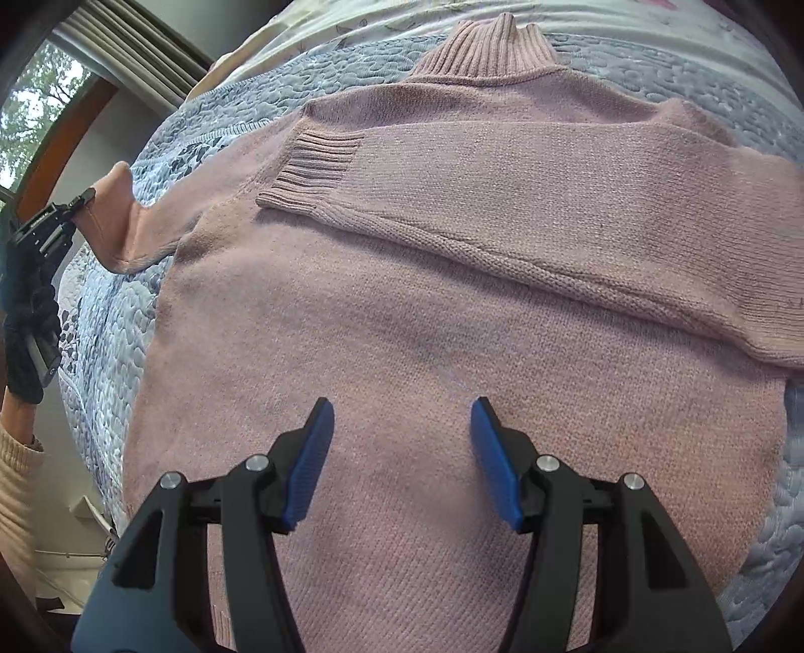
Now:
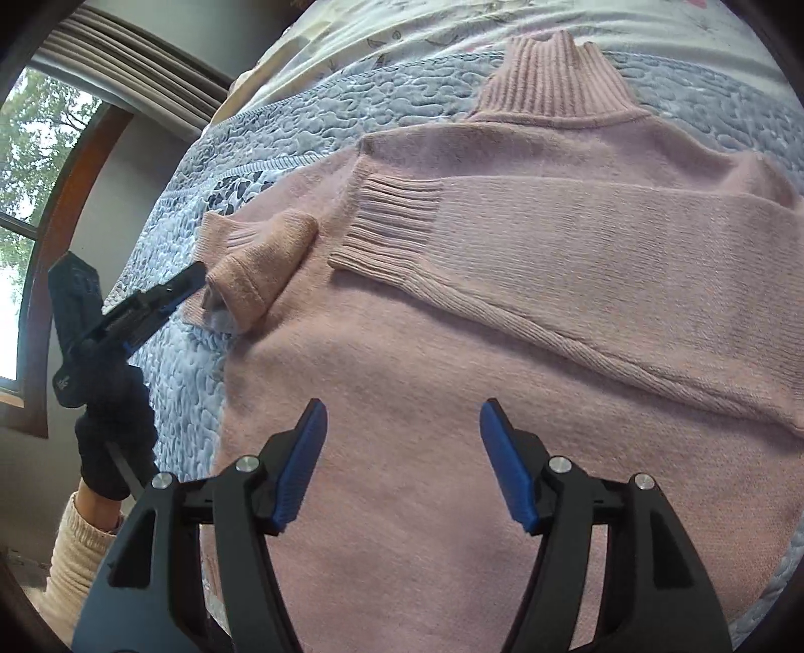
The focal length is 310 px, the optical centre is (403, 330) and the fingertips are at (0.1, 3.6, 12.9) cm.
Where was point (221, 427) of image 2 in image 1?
[146, 359]
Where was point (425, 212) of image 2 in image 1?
[345, 155]
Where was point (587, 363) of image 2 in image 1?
[472, 261]
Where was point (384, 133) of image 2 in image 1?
[326, 98]
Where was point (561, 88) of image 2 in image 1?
[488, 55]
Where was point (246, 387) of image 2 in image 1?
[172, 316]
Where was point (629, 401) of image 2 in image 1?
[521, 301]
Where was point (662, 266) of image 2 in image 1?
[562, 182]
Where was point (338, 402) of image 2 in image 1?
[241, 318]
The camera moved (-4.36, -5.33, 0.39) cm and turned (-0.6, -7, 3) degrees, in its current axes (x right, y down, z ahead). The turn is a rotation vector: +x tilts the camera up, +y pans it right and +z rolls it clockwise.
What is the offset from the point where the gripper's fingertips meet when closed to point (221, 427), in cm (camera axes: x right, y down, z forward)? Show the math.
In image 1: (146, 359)
Lens distortion: too large to triangulate
Depth by eye ≈ 23.6 cm
Right of the camera ≈ -16.6 cm
Down from the camera ≈ 8.9 cm
Offset = (right, down, depth) − fingertips = (-16.6, 8.9, 23.6) − (0.1, 3.6, 12.9) = (-16.7, 5.3, 10.7) cm
Between the fingers? no
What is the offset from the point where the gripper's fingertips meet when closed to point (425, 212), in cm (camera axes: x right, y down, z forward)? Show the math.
In image 1: (345, 155)
Lens distortion: too large to triangulate
Depth by eye ≈ 21.4 cm
Right of the camera ≈ 1.6 cm
Down from the camera ≈ -8.6 cm
Offset = (right, down, depth) − fingertips = (1.6, -8.6, 21.4) − (0.1, 3.6, 12.9) = (1.5, -12.2, 8.5) cm
Between the fingers? no
